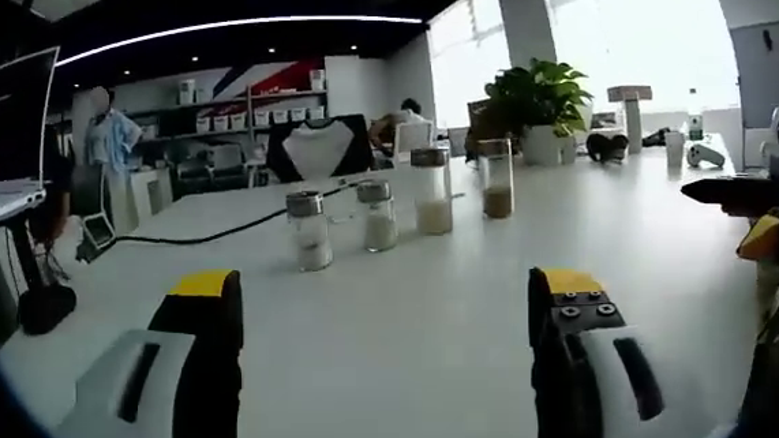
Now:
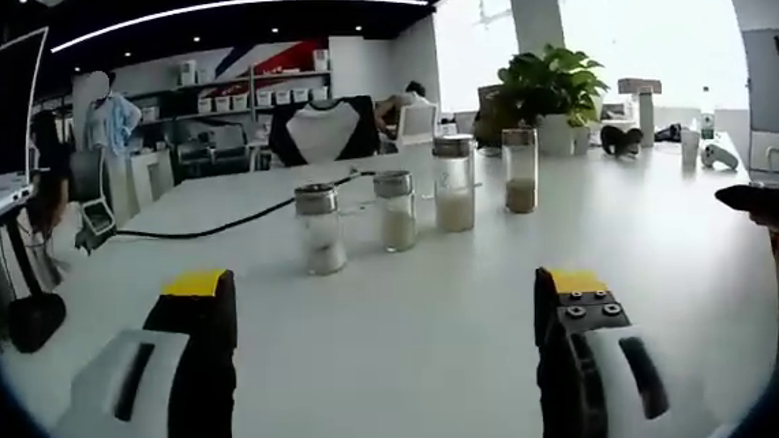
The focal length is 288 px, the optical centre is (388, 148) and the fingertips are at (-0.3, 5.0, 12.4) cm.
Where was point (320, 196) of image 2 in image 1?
[307, 199]
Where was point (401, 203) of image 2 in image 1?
[382, 208]
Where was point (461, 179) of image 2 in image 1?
[441, 187]
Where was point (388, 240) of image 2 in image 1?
[370, 242]
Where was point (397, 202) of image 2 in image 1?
[378, 207]
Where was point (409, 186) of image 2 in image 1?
[389, 192]
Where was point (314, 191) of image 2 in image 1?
[302, 196]
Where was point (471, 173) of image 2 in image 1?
[447, 181]
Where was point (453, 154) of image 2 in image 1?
[430, 164]
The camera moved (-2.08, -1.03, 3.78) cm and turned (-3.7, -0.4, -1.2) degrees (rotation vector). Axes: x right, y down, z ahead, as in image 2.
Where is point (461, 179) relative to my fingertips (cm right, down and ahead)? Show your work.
In image 1: (441, 187)
Lens distortion: too large to triangulate
Depth by eye ≈ 34.7 cm
Right of the camera ≈ 9.1 cm
Down from the camera ≈ 3.9 cm
Offset = (right, down, depth) − fingertips = (9.1, 3.9, 34.7) − (-0.3, 5.0, 12.4) = (9.4, -1.1, 22.3) cm
Between the fingers? no
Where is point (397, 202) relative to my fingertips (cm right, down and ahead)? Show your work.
In image 1: (378, 207)
Lens distortion: small
Corrected for the turn = (378, 207) rotated by (3.7, 0.4, 1.2) degrees = (379, 188)
Parallax in x = 379 − 397 = -18 px
Pixels from centre = 379 − 388 = -9 px
Depth = (focal length × move right − pixels from centre × move ahead) ÷ parallax = (288 × (-2.08) − (-9) × 3.78) ÷ (-18) = (-599.04 − (-34.02)) ÷ (-18) = -565.02 ÷ (-18) = 31.4 cm
Right of the camera = (x − centre x) × depth ÷ focal length = (397 − 388) × 31.4 ÷ 288 = 1.0 cm
Down from the camera = (y − centre y) × depth ÷ focal length = (202 − 148) × 31.4 ÷ 288 = 5.9 cm
Offset = (right, down, depth) − fingertips = (1.0, 5.9, 31.4) − (-0.3, 5.0, 12.4) = (1.3, 0.9, 19.0) cm
Between the fingers? no
